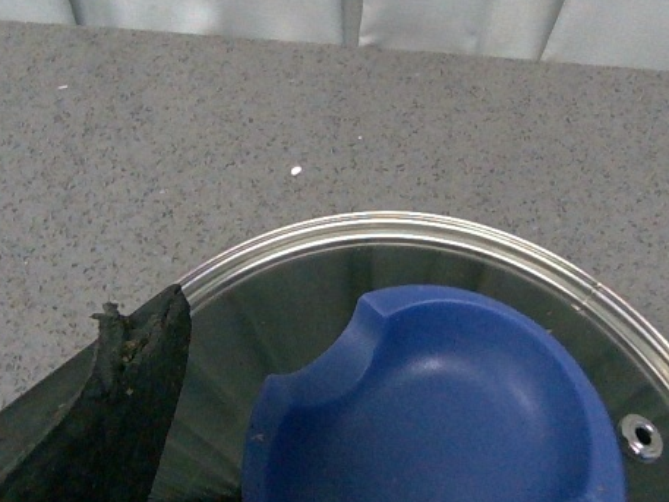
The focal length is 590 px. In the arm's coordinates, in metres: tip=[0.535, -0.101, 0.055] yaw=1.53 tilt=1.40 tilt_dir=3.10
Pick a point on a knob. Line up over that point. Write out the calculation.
Knob: pixel (435, 414)
Going straight down, the gripper lands at: (433, 319)
Gap right in the image ≈ 0.001 m
Gap up in the image ≈ -0.013 m
Image right, in the arm's axes = (cos(yaw), sin(yaw)) = (cos(1.53), sin(1.53)) = (0.041, 0.999)
Image up, in the arm's axes = (-sin(yaw), cos(yaw)) = (-0.999, 0.041)
Move = gap right × image right + gap up × image up = 0.001 × (0.041, 0.999) + (-0.013) × (-0.999, 0.041) = (0.013, 0.000) m
Target = tip + move = (0.535, -0.101) + (0.013, 0.000) = (0.548, -0.101) m
Length of the move = √(0.013² + 0.000²) = 0.013 m
Lined up before the move (within 0.02 m)? 0.013 < 0.02, so yes
